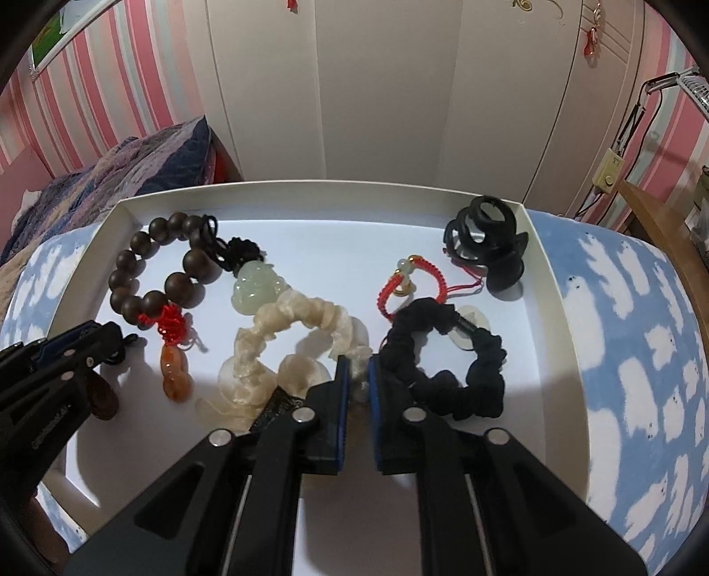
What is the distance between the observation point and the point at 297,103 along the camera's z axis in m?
0.672

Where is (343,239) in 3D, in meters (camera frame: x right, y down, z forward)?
(-0.008, -0.033, 0.174)

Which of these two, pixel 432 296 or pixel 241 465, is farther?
pixel 432 296

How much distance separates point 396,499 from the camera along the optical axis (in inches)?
3.77

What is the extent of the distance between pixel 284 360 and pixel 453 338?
0.087 meters

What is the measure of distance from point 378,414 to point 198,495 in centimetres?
5.8

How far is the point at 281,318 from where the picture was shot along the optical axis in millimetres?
116

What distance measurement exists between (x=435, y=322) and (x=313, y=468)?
96 mm

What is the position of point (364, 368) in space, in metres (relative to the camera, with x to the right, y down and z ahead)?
(0.004, 0.032, 0.110)

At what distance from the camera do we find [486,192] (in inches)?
36.47

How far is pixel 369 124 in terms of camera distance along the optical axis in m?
0.742

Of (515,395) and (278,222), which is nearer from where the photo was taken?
(515,395)

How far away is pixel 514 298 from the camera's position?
15.2 centimetres

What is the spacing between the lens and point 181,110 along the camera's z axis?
105.6cm

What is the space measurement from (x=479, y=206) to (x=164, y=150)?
107.9 cm

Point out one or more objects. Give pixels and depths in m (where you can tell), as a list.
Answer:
- wooden bead bracelet (155, 266)
- cream scrunchie (288, 337)
- white tray (547, 284): 0.128 m
- dark brown pendant (103, 397)
- jade pendant (255, 284): 0.144 m
- red cord bracelet (404, 281)

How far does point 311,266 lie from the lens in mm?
163

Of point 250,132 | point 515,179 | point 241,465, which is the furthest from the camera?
point 515,179
